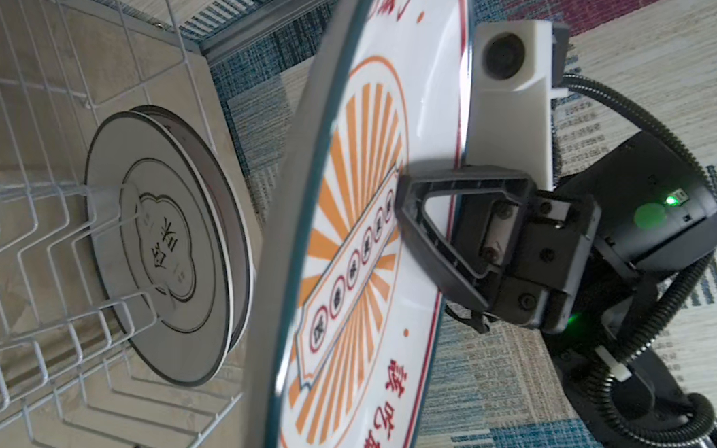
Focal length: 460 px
In this image, the depth of the surface at column 410, row 165 is roughly 20.3 centimetres.
Depth-wise, of the surface at column 433, row 442 and the surface at column 421, row 215, the nearer is the surface at column 421, row 215.
Between the surface at column 675, row 232 and the surface at column 49, row 66, the object deeper in the scene is the surface at column 49, row 66.
